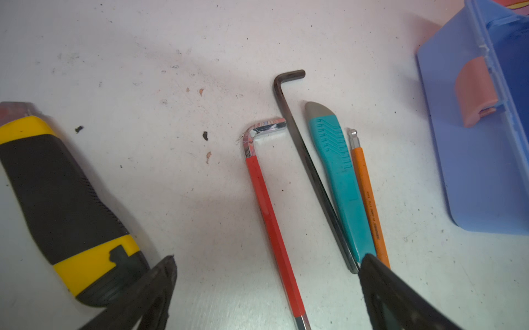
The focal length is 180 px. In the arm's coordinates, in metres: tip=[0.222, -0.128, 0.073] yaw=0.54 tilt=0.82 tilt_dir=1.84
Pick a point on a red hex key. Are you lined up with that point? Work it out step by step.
Red hex key: at (264, 200)
Going straight down, the gripper lands at: (243, 252)
Offset right in the image: about 0.016 m
Offset up in the image: about 0.039 m
Image right, in the arm's axes = (cos(yaw), sin(yaw)) = (cos(0.54), sin(0.54)) = (0.858, 0.514)
Image up, in the arm's axes = (-sin(yaw), cos(yaw)) = (-0.514, 0.858)
Move = offset right * image right + offset up * image up = 0.016 * (0.858, 0.514) + 0.039 * (-0.514, 0.858) = (-0.006, 0.042) m
New position = tip + move = (0.222, -0.128) + (-0.006, 0.042) = (0.216, -0.086) m
Distance to move = sqrt((-0.006)^2 + 0.042^2) = 0.042 m
Lined up (within 0.02 m)? 0.042 >= 0.02, so no
